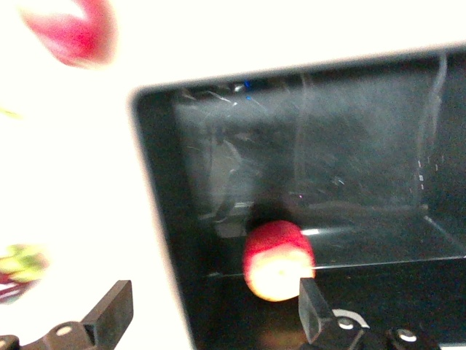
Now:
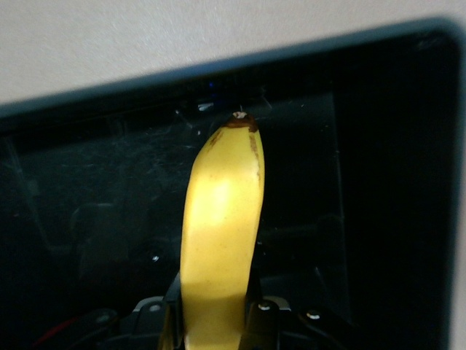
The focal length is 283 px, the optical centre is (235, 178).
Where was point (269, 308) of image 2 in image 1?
on the gripper
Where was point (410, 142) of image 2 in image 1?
out of view
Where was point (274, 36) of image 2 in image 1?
out of view
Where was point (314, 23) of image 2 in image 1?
out of view
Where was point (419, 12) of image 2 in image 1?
out of view
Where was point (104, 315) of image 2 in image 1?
on the gripper
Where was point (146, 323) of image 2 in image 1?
on the gripper
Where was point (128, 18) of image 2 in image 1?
out of view
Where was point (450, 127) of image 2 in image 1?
out of view
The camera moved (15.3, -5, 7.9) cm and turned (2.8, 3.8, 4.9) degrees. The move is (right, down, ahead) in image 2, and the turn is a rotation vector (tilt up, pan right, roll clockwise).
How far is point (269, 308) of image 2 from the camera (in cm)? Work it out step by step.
In image 1: it moves with the camera, so can't triangulate
Depth by eye ≈ 11.6 cm
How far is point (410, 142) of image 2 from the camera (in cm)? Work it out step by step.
In image 1: out of view, so can't triangulate
Depth by eye ≈ 12.4 cm
